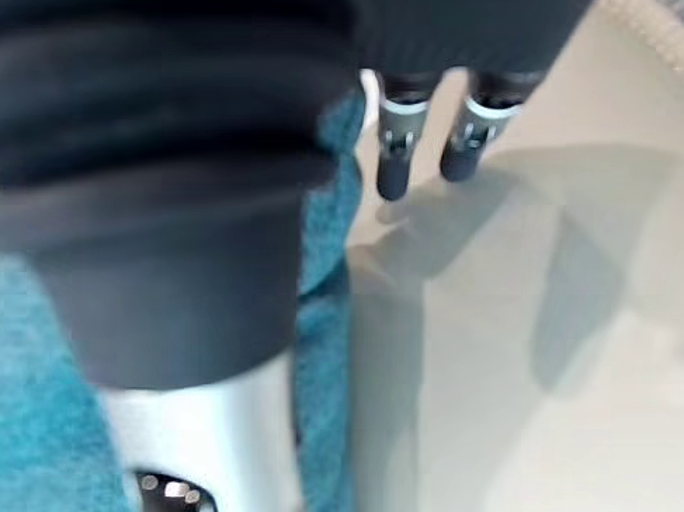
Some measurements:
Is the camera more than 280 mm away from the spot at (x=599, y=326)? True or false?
False.
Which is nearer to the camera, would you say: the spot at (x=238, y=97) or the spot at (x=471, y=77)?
The spot at (x=238, y=97), it seems.
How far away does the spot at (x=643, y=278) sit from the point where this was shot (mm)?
It's about 118 mm away.
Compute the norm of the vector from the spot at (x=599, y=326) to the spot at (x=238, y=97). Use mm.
I get 116 mm.
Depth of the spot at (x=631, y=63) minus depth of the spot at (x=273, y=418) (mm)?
68 mm behind.
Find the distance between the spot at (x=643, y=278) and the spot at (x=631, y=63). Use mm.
I'd say 67 mm.
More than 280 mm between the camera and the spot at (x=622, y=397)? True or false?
False.
